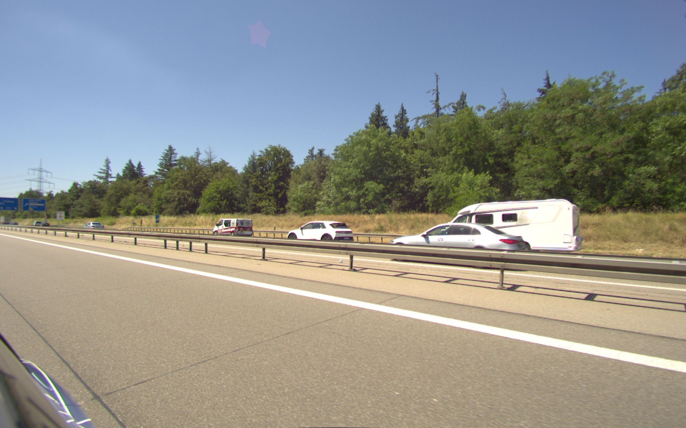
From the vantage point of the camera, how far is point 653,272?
5.52 metres

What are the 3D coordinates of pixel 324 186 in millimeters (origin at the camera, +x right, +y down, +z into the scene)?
(-2180, -4282, 59384)

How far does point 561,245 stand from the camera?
9683 mm

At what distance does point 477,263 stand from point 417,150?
41629 mm

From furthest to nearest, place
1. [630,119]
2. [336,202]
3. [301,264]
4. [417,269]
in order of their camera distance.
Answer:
[336,202] > [630,119] > [301,264] > [417,269]

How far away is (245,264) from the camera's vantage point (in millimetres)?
11670

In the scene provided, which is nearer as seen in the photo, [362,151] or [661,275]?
[661,275]

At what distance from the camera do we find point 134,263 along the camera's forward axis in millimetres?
12141

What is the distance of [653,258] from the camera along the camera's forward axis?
6.06 metres

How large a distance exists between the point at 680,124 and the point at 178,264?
35848 millimetres

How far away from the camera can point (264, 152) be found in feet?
257

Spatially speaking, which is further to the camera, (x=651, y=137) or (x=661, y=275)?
(x=651, y=137)

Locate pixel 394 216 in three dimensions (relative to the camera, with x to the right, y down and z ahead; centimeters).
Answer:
(565, 34, 3509)

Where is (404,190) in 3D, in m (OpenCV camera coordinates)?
(8.92, -2.88, 47.77)

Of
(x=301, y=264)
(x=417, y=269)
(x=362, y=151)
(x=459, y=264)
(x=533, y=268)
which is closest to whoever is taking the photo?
(x=533, y=268)

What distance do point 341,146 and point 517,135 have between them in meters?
24.9

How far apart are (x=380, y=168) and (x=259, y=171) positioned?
125 feet

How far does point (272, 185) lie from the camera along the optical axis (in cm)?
7476

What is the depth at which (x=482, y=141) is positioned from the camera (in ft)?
141

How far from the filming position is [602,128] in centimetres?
2958

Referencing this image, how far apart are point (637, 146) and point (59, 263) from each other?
38927 millimetres

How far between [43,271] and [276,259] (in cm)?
685

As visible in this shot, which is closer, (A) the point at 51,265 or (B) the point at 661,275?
(B) the point at 661,275
